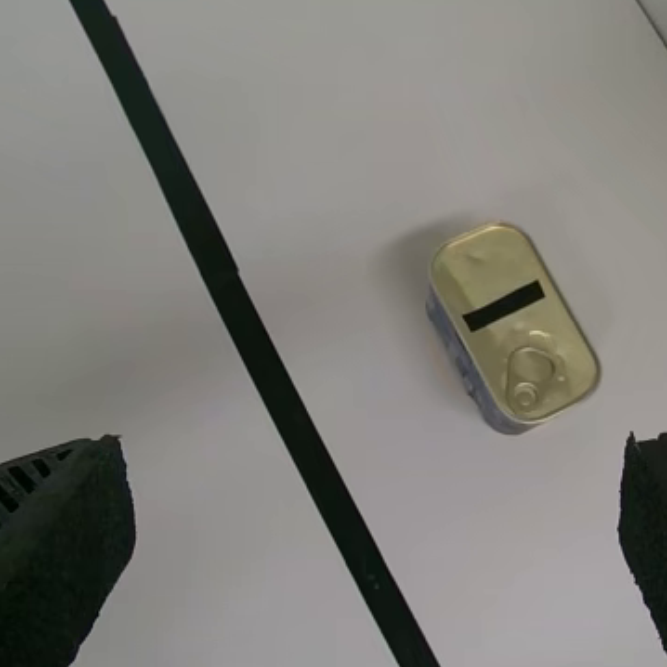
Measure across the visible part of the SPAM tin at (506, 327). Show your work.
True size ≈ 10.1 cm
Edges: (455, 236), (555, 415)
Apparent size = sqrt((555 - 455)^2 + (415 - 236)^2) = 205 px
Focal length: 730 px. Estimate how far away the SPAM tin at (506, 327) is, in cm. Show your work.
Distance from the camera = focal length * true size / apparent size = 730 * 10.1 / 205 = 36.0 cm
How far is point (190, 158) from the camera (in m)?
0.409
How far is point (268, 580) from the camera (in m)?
0.363
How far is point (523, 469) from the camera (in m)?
0.387
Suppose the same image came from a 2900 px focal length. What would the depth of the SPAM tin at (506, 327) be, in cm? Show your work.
Distance from the camera = focal length * true size / apparent size = 2900 * 10.1 / 205 = 142.9 cm
